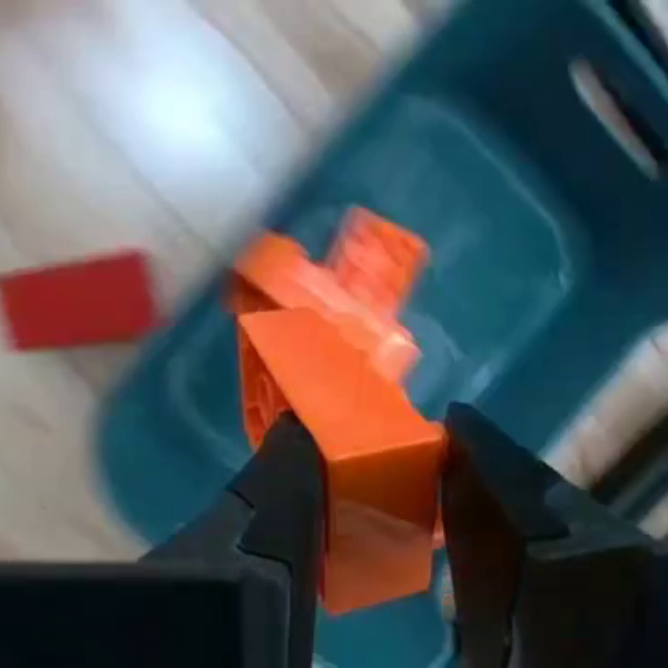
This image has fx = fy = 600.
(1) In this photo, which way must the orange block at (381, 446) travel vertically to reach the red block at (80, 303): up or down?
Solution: up
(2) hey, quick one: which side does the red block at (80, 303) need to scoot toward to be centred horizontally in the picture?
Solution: right
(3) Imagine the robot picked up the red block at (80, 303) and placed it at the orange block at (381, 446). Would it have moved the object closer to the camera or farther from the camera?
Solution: closer
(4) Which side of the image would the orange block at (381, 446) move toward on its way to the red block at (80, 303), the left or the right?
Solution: left
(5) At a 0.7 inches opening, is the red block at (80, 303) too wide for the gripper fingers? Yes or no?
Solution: yes
